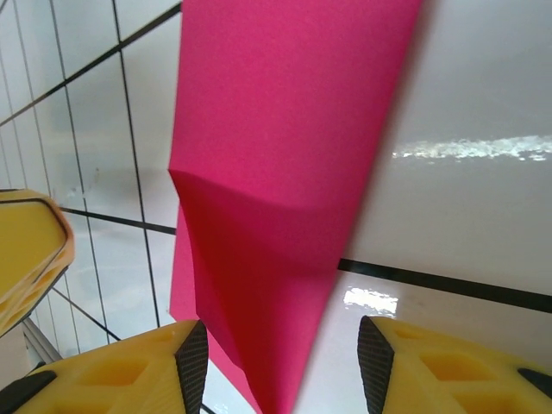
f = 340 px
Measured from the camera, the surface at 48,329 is 46 centimetres away.
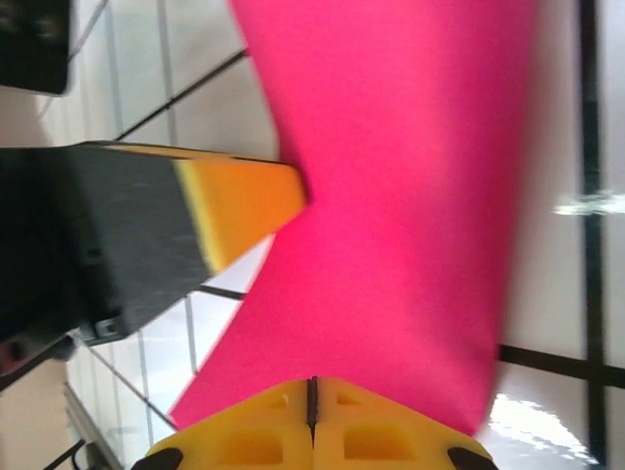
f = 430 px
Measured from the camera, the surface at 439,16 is 10 centimetres away.
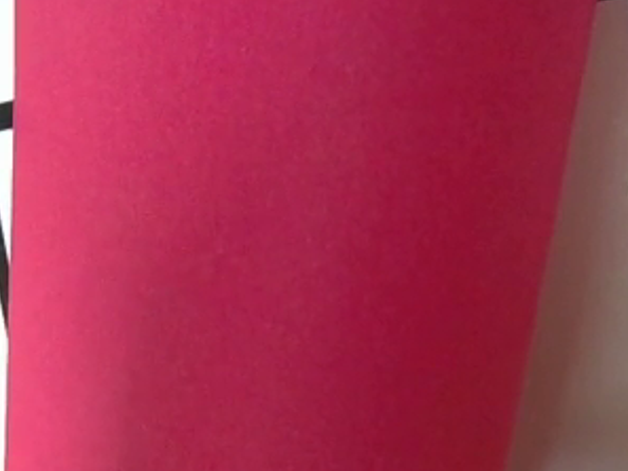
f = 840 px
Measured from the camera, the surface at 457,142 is 8 centimetres away.
